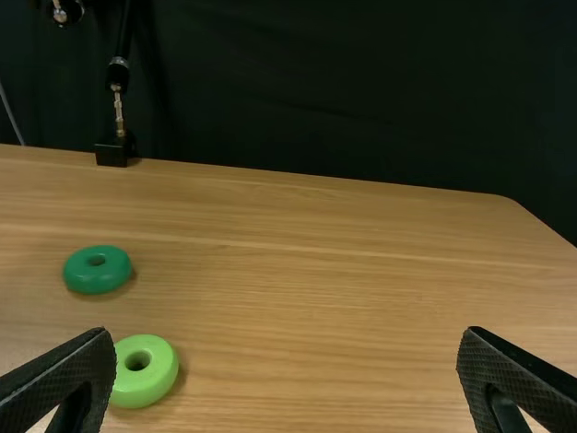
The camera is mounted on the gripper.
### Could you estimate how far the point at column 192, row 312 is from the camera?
0.318 m

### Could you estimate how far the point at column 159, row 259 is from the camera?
0.378 m

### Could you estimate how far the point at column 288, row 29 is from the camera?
0.609 m

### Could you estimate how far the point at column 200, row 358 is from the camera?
0.278 m

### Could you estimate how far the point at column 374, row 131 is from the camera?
0.687 m

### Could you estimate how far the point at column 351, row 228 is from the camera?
0.491 m

